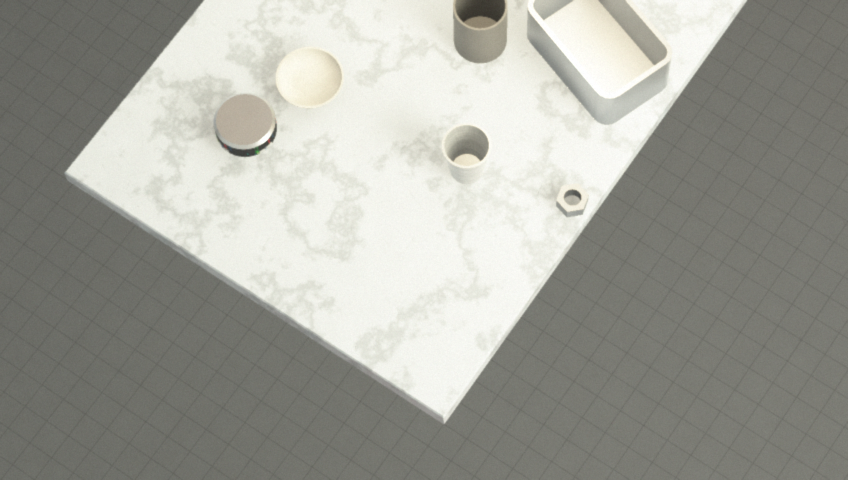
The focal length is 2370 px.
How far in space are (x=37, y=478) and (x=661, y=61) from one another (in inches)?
55.93

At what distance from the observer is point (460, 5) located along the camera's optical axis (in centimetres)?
326.5

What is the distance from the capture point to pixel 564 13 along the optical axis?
332.3 cm

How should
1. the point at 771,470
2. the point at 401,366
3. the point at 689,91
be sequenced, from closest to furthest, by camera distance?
1. the point at 401,366
2. the point at 771,470
3. the point at 689,91

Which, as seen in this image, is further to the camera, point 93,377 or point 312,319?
point 93,377

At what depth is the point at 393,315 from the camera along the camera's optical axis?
3.159 metres

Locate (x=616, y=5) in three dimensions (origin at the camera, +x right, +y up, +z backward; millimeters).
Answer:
(266, 324, -3279)

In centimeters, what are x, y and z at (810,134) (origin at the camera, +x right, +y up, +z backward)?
(68.8, 18.8, -422.4)

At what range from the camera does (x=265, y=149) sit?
3.248 metres

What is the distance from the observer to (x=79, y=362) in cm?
408.9

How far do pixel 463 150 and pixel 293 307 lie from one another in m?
0.318

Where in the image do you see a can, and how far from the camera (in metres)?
(245, 124), 3.233 metres

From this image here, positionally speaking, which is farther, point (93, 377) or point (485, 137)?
point (93, 377)

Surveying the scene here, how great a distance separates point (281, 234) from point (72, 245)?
105.5cm

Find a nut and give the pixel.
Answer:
(575, 192)

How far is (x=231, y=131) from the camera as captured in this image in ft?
10.594

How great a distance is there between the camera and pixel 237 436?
4.031 meters

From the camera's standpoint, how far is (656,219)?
416.8cm

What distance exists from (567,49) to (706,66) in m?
1.027
